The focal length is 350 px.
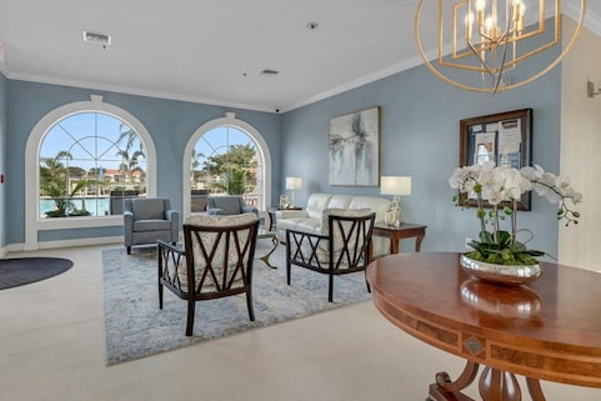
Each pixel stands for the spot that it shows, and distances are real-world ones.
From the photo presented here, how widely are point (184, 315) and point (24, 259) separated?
3.58 m

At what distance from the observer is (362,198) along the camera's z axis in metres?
5.63

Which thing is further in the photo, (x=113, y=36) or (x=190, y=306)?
(x=113, y=36)

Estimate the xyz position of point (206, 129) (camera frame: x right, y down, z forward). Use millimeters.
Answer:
(-1937, -1457, 7234)

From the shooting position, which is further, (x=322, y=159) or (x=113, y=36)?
(x=322, y=159)

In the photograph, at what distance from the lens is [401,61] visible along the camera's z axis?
5.06 meters

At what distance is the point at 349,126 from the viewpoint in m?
6.15

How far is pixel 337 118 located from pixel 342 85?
0.56 meters

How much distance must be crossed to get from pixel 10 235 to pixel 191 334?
191 inches

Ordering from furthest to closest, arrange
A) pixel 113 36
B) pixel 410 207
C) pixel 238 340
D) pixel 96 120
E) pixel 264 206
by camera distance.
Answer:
pixel 264 206
pixel 96 120
pixel 410 207
pixel 113 36
pixel 238 340

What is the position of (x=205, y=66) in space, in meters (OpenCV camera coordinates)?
(-1.42, -1.99, 5.27)

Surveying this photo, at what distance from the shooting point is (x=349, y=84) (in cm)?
613

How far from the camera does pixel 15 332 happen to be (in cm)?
256

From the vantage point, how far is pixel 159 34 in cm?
411

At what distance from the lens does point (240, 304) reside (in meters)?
3.25

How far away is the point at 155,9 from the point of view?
3.53m

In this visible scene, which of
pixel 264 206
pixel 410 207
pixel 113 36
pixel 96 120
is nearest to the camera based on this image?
pixel 113 36

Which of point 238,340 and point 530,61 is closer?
point 238,340

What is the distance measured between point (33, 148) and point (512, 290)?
22.3 ft

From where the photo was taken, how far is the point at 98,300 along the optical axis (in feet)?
10.9

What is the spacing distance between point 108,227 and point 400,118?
17.7 ft

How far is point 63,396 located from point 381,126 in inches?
197

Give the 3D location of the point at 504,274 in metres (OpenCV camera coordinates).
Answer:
(0.74, 0.27, 1.31)
